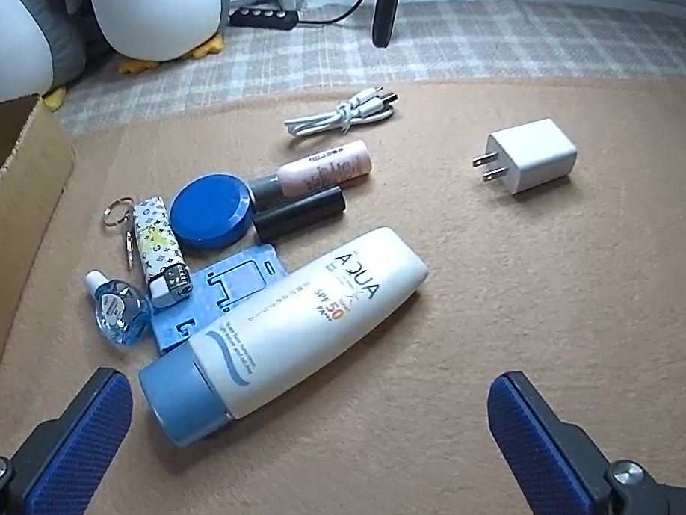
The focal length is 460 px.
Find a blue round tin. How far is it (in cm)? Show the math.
Position in the image: (211, 209)
Endpoints: (172, 226), (251, 199)
Apparent size = sqrt((251 - 172)^2 + (226 - 199)^2) = 83 px
Physical size ≈ 4.9 cm
Distance = focal length * physical size / apparent size = 460 * 4.9 / 83 = 27.2 cm
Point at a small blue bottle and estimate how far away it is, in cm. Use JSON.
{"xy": [117, 312], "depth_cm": 22.3}
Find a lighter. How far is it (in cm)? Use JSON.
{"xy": [161, 260], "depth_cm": 24.2}
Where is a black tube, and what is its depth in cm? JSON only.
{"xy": [299, 211], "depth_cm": 25.4}
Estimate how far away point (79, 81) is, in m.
0.41
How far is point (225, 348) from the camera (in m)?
0.19
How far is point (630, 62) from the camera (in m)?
0.32
